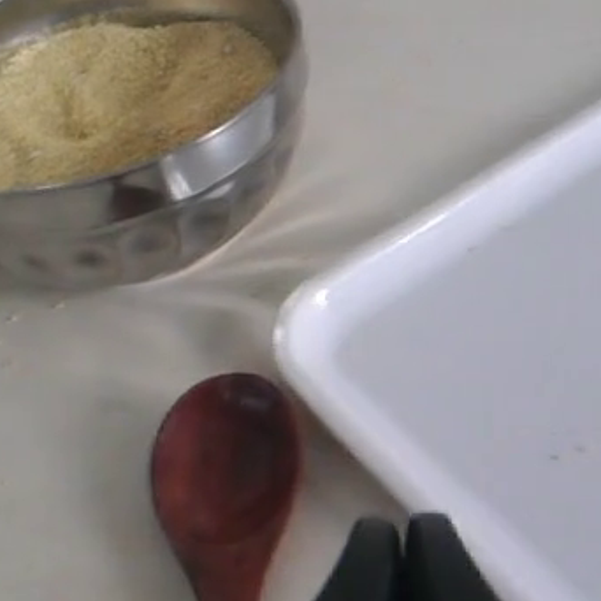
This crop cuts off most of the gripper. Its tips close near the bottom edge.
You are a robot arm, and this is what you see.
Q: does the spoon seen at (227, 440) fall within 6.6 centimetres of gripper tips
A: No.
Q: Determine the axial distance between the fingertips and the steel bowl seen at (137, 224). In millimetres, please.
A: Estimated 141 millimetres.
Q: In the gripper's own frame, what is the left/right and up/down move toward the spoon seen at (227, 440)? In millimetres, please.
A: Go 46 millimetres to the left and 33 millimetres down.
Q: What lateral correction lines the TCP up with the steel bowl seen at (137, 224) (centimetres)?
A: Best guess: 7.3 centimetres to the left.
